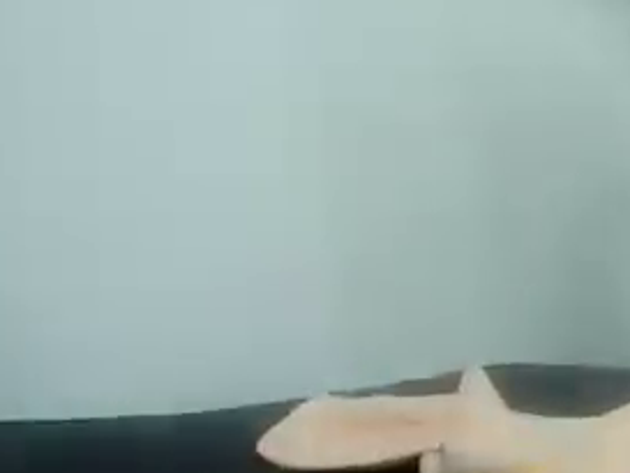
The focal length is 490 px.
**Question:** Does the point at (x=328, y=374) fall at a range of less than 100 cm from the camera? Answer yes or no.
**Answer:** yes

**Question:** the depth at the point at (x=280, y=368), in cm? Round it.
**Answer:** 67 cm

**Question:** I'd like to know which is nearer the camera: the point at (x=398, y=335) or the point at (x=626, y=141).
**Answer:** the point at (x=398, y=335)

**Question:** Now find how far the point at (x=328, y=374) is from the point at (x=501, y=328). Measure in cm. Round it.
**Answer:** 37 cm

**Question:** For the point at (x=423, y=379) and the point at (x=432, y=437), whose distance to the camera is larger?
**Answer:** the point at (x=423, y=379)

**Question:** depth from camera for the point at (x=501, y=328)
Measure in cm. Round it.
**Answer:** 85 cm

